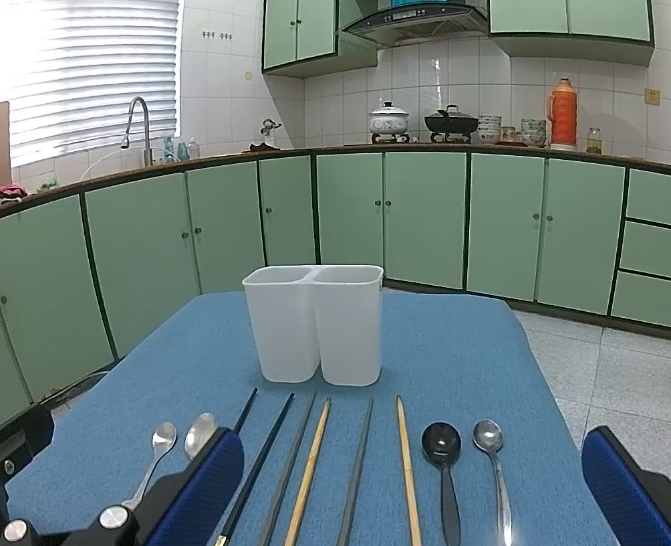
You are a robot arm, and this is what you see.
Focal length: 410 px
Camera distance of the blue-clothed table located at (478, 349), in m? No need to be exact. About 0.51 m
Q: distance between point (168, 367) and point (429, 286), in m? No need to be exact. About 1.73 m
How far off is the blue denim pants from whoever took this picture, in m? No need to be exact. Blue denim pants not visible
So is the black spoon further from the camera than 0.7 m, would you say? No
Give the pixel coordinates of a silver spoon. (487, 433)
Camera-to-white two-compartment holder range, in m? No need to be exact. About 0.45 m
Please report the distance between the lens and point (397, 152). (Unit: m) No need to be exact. About 2.00 m
